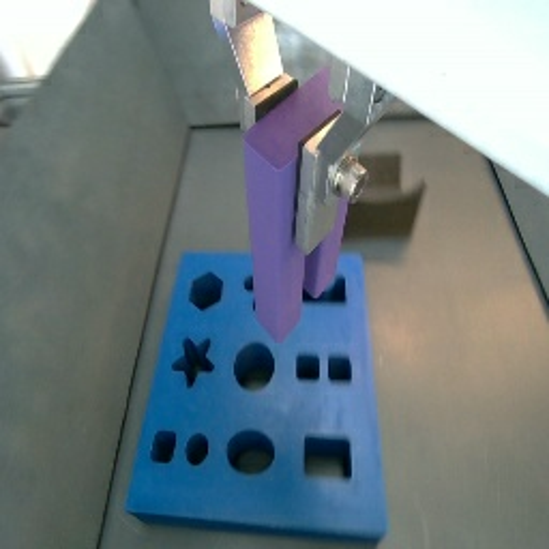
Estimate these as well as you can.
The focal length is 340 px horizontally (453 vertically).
> Would you say point (125, 78) sits under 1000mm away from the camera?
Yes.
> Would you say point (378, 477) sits under 400mm away from the camera?
Yes.
> Would you say point (372, 408) sits under 630mm away from the camera?
Yes.
> Would you say point (282, 472) sits under 600mm away from the camera?
Yes.
